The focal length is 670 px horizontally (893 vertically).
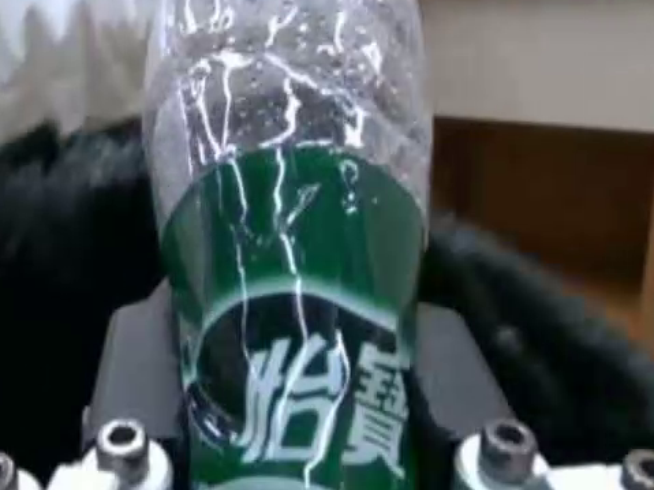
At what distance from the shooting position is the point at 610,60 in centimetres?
99.8

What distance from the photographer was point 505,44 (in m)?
1.062

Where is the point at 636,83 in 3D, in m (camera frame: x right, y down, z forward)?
(0.407, -0.159, 0.987)

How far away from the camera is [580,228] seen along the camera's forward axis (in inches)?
52.17

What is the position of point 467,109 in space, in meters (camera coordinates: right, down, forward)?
(0.211, -0.155, 1.103)

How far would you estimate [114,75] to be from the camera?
0.669 meters

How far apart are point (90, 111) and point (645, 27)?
2.401 ft

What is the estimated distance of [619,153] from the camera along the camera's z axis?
1.272 m

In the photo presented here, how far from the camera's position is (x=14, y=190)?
19.2 centimetres

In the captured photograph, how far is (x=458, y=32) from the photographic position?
1095 millimetres

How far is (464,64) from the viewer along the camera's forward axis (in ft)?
3.604

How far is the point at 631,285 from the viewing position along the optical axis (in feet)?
3.718

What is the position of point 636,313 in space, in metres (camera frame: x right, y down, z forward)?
(0.445, 0.079, 1.059)
